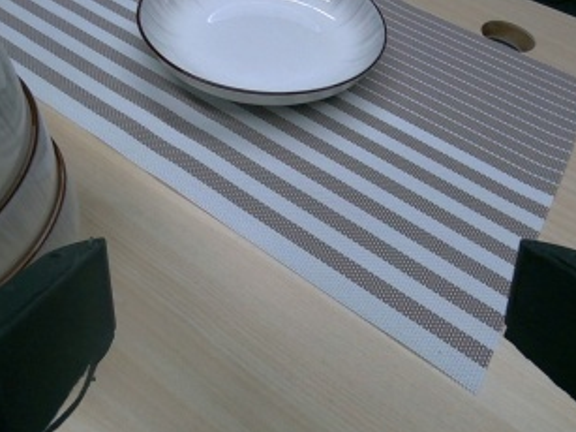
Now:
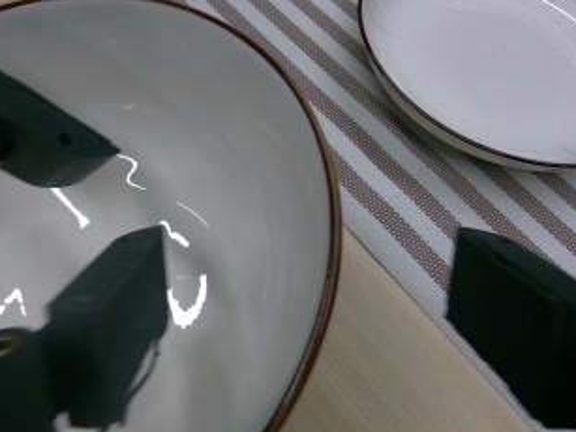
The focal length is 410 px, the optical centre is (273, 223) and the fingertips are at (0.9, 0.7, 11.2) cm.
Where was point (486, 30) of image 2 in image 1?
[252, 23]
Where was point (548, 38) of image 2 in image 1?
[297, 20]
